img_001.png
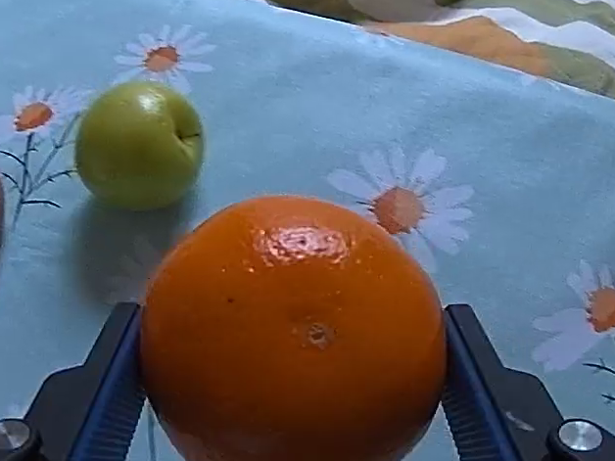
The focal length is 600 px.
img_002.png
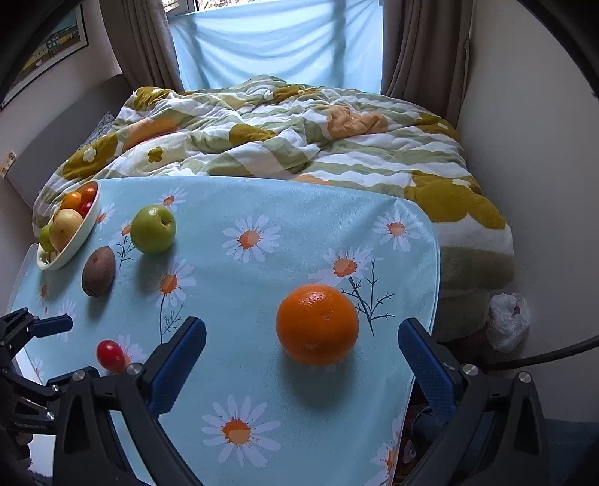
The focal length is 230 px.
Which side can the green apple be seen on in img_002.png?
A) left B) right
A
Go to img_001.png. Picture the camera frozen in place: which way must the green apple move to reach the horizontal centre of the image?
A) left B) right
B
